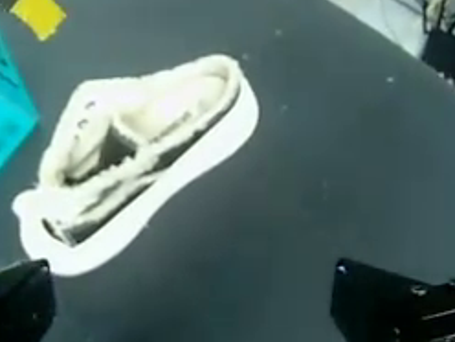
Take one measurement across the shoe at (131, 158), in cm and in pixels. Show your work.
Actual size ≈ 12.5 cm
Opposite edges: (75, 92), (167, 200)
Size in the image = √((167 − 75)² + (200 − 92)²) = 142 px
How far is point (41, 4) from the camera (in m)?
0.214
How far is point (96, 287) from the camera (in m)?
0.344
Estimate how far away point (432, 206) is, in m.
0.251
